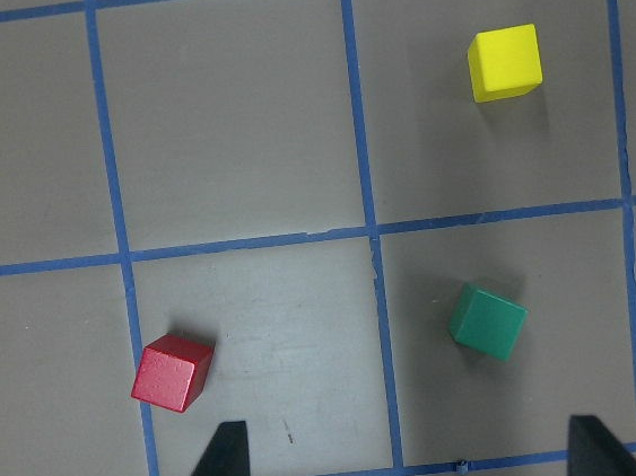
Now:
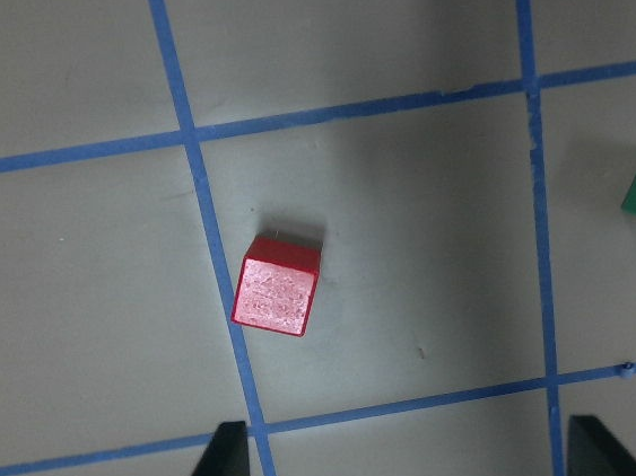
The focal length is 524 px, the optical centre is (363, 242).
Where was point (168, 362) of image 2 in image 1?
[91, 430]
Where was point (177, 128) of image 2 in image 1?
[117, 251]
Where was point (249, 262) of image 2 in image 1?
[148, 351]
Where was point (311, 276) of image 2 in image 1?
[192, 366]
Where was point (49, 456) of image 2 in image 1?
out of view
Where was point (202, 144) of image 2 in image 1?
[133, 264]
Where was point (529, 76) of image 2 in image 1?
[371, 224]
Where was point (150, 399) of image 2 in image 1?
[74, 460]
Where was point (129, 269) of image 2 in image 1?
[71, 352]
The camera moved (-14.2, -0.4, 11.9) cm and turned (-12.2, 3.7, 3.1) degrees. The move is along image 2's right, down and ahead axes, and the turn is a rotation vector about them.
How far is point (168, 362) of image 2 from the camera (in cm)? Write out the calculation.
In image 1: (91, 430)
Lens distortion: small
Without the rotation = (91, 430) rotated by (12.2, -3.7, -3.1) degrees = (70, 330)
Shift in x = 70 - 168 = -98 px
Pixels from centre = 70 - 363 = -293 px
Depth = (focal length * move right - pixels from centre * move ahead) / shift = (524 * (-14.2) - (-293) * 11.9) / (-98) = (-7440.8 - (-3486.7)) / (-98) = -3954.1 / (-98) = 40.3 cm
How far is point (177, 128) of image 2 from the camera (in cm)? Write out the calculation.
In image 1: (117, 251)
Lens distortion: small
Without the rotation = (117, 251) rotated by (12.2, -3.7, -3.1) degrees = (67, 152)
Shift in x = 67 - 177 = -110 px
Pixels from centre = 67 - 363 = -296 px
Depth = (focal length * move right - pixels from centre * move ahead) / shift = (524 * (-14.2) - (-296) * 11.9) / (-110) = (-7440.8 - (-3522.4)) / (-110) = -3918.4 / (-110) = 35.6 cm
